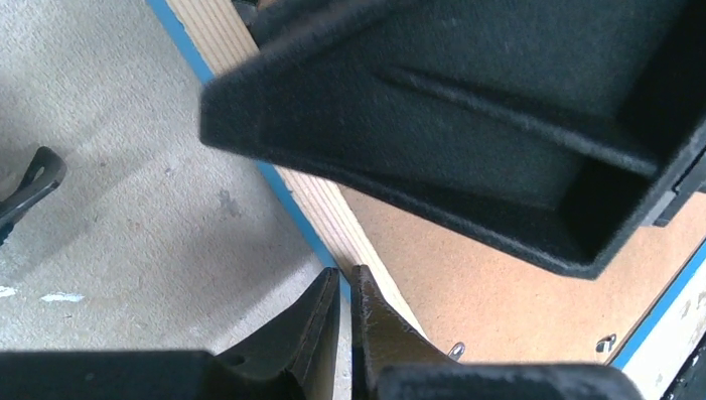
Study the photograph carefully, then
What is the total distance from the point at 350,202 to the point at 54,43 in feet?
0.318

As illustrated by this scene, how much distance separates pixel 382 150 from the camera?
0.263 ft

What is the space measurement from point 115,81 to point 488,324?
0.605ft

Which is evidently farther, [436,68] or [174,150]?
[174,150]

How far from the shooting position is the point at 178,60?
0.420ft

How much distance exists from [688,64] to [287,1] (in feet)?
0.309

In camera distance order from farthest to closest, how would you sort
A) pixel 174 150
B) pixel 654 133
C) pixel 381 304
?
pixel 174 150 → pixel 381 304 → pixel 654 133

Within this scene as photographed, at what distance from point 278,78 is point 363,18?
0.017 metres

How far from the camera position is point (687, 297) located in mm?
338

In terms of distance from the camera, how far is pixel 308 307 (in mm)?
104

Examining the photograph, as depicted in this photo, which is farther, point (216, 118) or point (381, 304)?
point (381, 304)

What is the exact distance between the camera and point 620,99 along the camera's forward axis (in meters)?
0.073

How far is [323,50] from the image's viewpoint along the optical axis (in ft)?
0.231

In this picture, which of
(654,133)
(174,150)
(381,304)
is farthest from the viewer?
(174,150)

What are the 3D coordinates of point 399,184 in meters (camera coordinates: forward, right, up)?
(0.082, 0.009, 0.003)

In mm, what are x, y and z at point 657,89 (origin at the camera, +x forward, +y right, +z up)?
(67, 49, 18)

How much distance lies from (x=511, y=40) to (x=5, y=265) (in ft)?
0.442

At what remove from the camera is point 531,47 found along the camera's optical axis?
2.67 inches

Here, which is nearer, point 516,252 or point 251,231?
point 516,252

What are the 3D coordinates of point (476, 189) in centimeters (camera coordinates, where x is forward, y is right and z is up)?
(8.5, 2.5, 0.2)

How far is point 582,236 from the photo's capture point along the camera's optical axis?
0.262ft

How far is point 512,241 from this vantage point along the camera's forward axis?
3.10 inches

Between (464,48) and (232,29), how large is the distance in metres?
0.073
